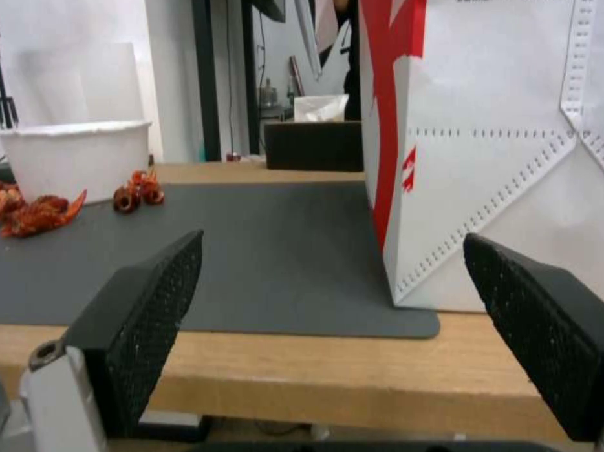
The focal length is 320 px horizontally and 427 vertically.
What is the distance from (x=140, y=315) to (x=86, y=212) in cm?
48.6

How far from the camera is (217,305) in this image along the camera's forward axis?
229 mm

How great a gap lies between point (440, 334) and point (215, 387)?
12.5 centimetres

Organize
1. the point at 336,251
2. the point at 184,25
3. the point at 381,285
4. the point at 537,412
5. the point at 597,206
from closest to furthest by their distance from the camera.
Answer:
the point at 537,412, the point at 597,206, the point at 381,285, the point at 336,251, the point at 184,25

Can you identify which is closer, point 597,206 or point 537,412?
point 537,412

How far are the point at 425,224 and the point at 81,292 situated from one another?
0.28m

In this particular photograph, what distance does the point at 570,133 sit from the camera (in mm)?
163

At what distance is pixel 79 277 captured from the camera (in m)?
0.29

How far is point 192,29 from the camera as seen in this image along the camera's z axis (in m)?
1.01

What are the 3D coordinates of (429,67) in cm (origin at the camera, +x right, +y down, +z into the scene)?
(6.9, -6.5, 16.9)

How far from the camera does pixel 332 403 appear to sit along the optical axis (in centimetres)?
14.7

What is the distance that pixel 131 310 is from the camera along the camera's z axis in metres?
0.08

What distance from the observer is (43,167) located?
0.47 m

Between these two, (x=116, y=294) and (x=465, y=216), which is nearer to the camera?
(x=116, y=294)

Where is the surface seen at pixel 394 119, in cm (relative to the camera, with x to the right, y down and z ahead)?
(6.0, -5.2, 20.2)

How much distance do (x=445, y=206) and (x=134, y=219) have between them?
0.41 meters

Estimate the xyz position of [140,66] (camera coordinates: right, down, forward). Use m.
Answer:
(-0.422, -0.313, 0.819)

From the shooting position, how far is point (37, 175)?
0.47 meters

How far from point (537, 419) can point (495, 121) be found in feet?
0.37

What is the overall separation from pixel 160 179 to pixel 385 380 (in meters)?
0.64

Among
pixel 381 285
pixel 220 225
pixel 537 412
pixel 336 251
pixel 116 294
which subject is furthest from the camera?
pixel 220 225

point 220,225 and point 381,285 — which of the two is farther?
point 220,225

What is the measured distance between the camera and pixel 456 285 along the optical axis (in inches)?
7.53
